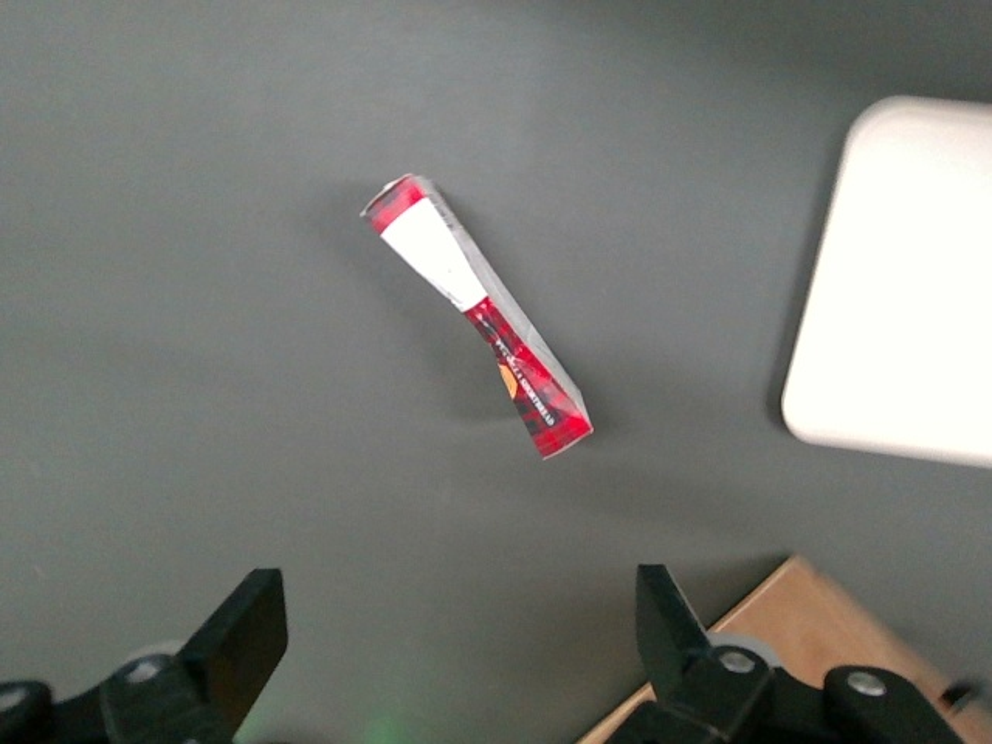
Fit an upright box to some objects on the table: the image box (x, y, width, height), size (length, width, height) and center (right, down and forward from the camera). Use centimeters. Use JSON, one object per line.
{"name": "red and white box", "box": [361, 175, 233, 284], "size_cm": [20.9, 4.7, 11.0], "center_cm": [-0.5, -4.6, 44.5]}

